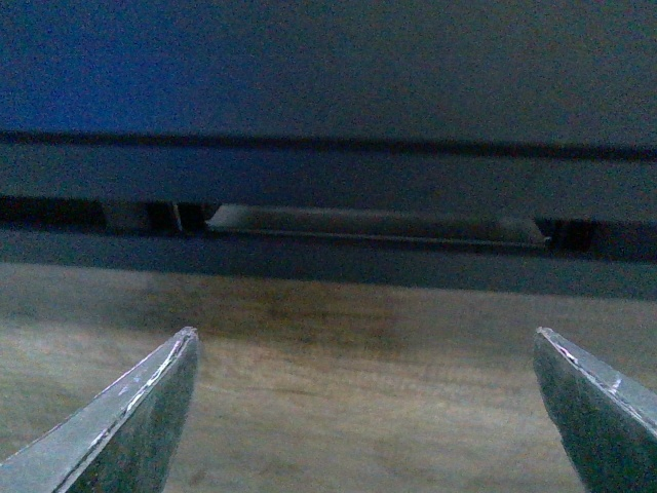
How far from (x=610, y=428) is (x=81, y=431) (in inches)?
3.68

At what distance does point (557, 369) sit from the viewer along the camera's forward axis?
0.296ft

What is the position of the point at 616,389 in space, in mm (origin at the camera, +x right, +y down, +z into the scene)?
(54, 26, 76)

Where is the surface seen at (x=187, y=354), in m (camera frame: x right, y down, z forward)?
(-0.032, 0.024, 0.093)

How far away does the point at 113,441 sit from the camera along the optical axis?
6.7 centimetres

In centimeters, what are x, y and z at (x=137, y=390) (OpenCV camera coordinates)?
(-3.5, 2.6, 7.5)

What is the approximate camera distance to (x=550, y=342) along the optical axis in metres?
0.093

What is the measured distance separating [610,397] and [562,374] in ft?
0.044

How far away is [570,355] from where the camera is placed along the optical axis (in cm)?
8.6

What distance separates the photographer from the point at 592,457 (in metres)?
0.081

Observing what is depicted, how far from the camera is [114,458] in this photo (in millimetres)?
68

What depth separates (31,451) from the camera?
62 mm

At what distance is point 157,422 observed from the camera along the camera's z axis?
3.16 inches

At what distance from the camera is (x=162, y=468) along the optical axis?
84 mm
